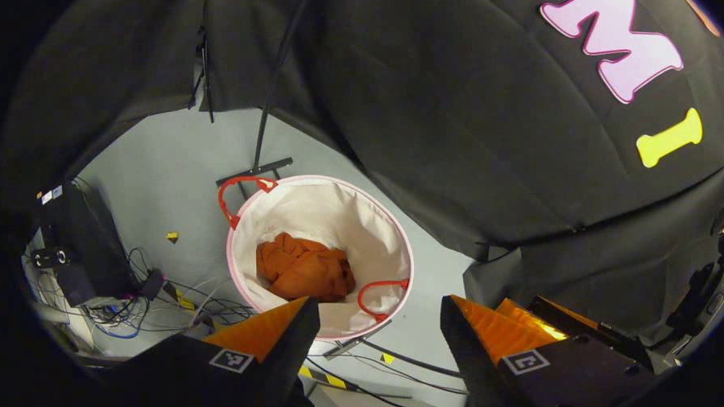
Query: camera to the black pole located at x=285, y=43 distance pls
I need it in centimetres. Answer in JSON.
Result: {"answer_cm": 40.5}
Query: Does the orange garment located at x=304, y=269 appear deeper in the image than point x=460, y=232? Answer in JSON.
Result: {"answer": false}
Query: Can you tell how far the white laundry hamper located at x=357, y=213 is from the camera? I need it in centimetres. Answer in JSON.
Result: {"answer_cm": 63.8}
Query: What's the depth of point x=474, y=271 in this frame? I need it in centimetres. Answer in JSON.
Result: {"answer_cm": 115.9}
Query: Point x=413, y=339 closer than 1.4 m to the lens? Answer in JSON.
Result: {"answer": true}
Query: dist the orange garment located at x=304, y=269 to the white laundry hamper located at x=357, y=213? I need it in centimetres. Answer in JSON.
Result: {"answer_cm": 27.6}
